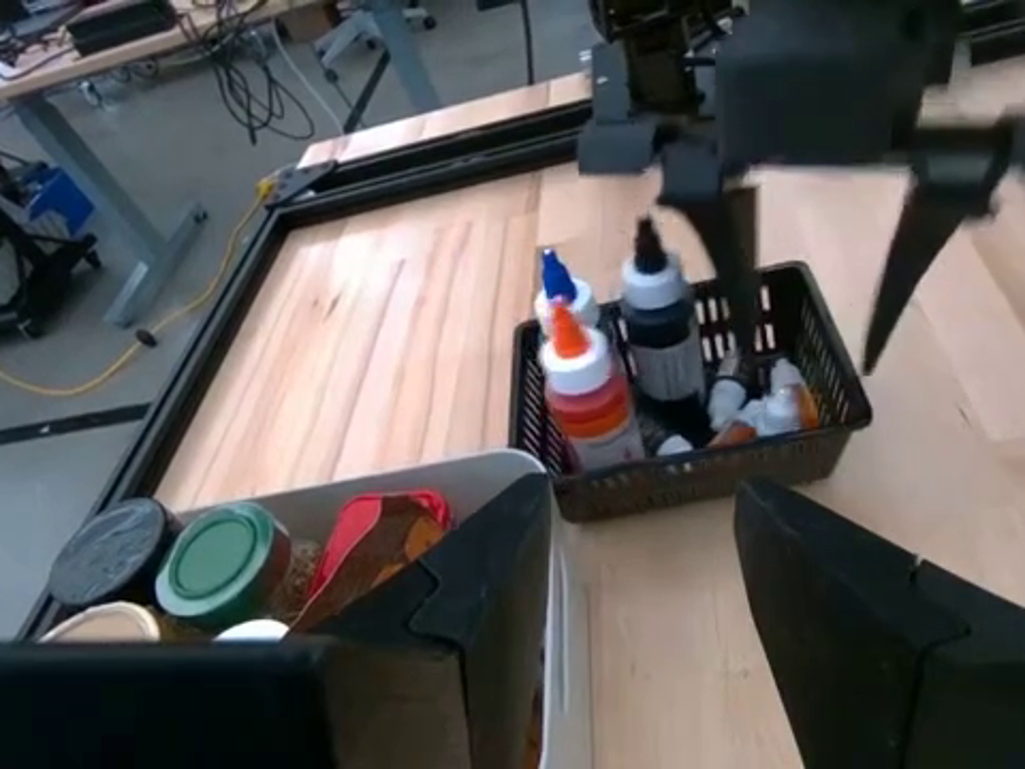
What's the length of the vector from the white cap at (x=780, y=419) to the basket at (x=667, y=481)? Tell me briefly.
5.7 centimeters
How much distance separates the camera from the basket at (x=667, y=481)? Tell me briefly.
Somewhere near 30.9 centimeters.
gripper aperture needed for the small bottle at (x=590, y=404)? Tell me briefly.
Something like 3.1 centimeters.
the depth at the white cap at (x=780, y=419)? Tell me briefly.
30.6 centimeters.
